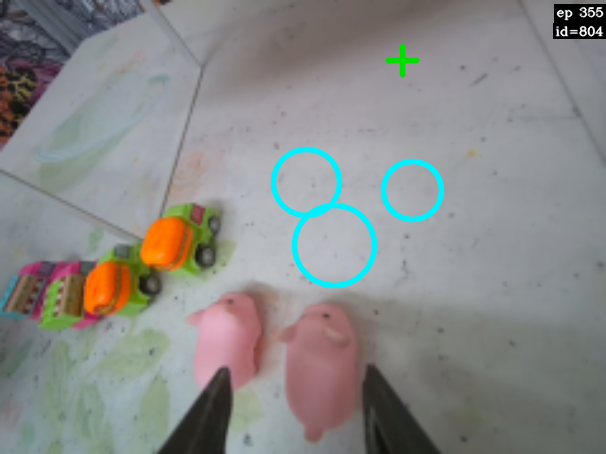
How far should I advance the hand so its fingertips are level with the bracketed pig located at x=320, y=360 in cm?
1.1
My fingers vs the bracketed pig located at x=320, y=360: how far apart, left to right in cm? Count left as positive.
-1.1
